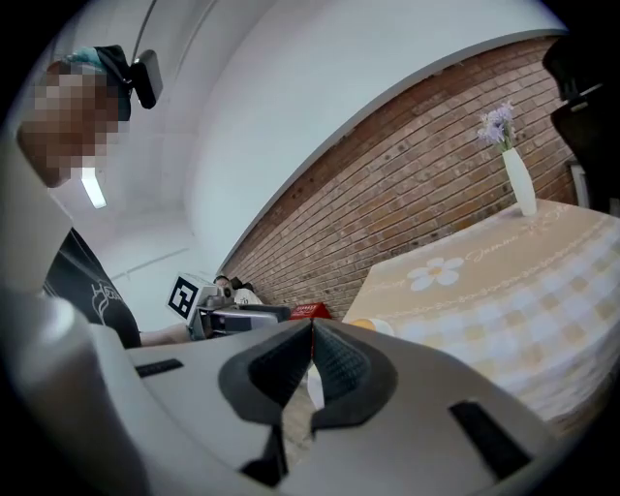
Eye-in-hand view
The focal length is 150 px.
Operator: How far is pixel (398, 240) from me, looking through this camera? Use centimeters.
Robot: 74.9 centimeters.
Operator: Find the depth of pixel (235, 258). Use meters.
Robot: 1.979 meters.
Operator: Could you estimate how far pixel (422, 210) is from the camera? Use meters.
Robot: 0.631 meters.
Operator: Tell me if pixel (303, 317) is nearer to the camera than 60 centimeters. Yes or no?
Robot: No.
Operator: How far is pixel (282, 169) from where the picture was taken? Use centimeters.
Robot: 86.8 centimeters.
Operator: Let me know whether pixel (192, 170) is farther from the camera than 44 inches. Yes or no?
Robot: Yes.
